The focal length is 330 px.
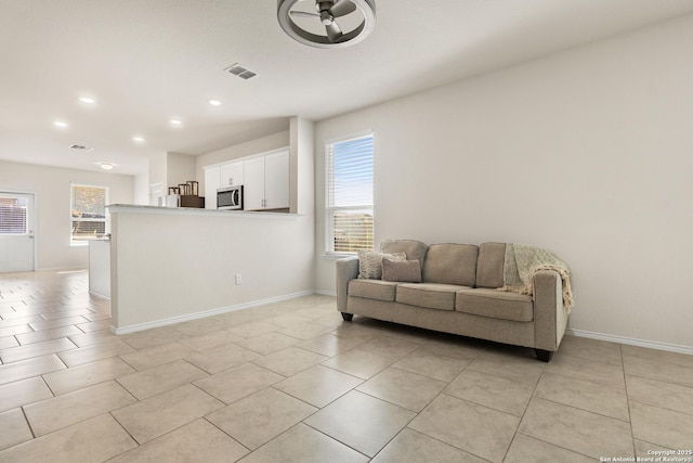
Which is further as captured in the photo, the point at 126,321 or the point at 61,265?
the point at 61,265

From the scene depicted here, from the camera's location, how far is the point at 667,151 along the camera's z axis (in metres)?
2.70

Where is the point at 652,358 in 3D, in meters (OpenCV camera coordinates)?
(2.33, 0.96, 2.55)

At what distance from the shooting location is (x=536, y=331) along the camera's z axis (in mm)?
2490

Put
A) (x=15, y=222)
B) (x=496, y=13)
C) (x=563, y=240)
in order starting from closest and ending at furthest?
(x=496, y=13) < (x=563, y=240) < (x=15, y=222)

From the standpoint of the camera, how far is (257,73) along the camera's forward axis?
3.57 metres

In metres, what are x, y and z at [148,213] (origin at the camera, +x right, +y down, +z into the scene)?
(-1.95, -0.18, 3.30)

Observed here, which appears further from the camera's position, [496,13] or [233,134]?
[233,134]

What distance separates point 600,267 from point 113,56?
192 inches

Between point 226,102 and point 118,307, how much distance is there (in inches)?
108

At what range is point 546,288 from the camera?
2.45m

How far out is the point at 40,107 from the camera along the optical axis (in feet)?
14.5

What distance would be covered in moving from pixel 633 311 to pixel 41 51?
5.70 meters

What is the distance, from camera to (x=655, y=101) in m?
2.74

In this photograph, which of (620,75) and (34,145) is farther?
(34,145)

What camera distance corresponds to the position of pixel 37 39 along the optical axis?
9.36ft

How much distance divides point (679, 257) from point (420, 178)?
2399 millimetres

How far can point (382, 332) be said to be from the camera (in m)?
3.25

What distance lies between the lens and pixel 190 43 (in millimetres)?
2984

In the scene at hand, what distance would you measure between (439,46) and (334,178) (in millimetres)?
2355

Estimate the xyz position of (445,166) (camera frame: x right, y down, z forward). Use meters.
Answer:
(1.15, -0.75, 3.88)

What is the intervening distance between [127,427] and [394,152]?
3.70 metres

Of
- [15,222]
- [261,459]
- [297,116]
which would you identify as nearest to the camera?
[261,459]
